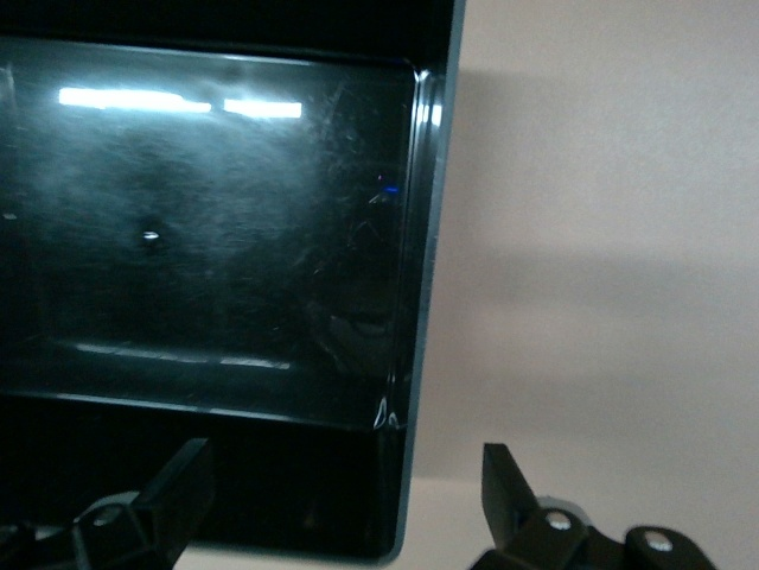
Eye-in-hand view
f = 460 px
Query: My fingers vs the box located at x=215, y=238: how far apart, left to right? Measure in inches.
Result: 3.5 left
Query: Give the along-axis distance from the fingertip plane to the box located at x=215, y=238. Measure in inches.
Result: 4.7
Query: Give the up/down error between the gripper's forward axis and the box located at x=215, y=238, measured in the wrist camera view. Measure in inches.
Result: 3.0 up
